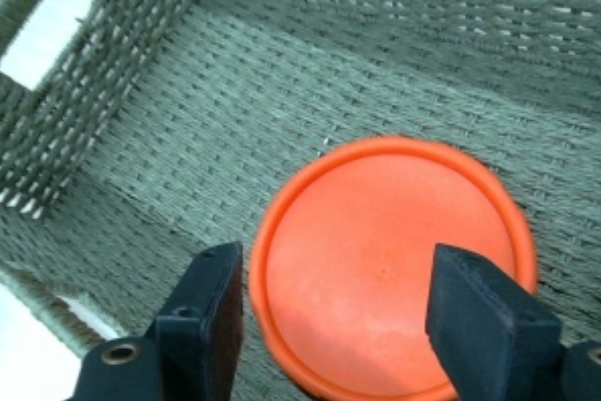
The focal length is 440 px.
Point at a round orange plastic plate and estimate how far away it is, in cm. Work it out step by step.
Location: (395, 197)
Endpoints: (301, 384), (468, 157)
Size in pixels = sqrt((468 - 301)**2 + (384 - 157)**2) = 282 px
True size ~ 14.9 cm
Depth = focal length * true size / size in pixels = 440 * 14.9 / 282 = 23.2 cm
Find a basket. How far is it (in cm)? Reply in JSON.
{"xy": [96, 175], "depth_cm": 35.7}
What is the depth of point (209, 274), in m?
0.087
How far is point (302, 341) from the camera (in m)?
0.240
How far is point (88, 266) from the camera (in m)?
0.318
